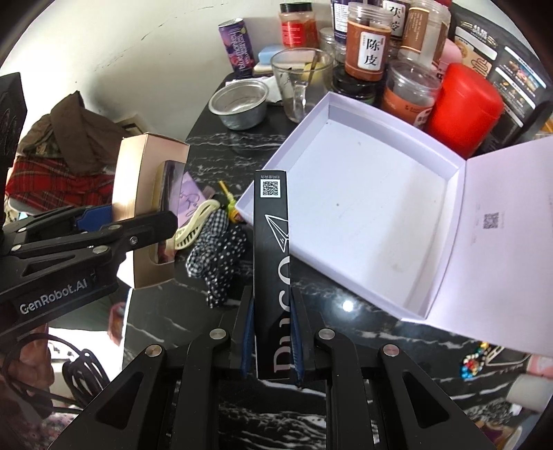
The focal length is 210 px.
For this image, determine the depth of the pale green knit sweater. no pale green knit sweater in this image
The spot at 291,106 nearer to the lens than the long black box? (yes/no) no
Range to the open white box at 363,207? around 246mm
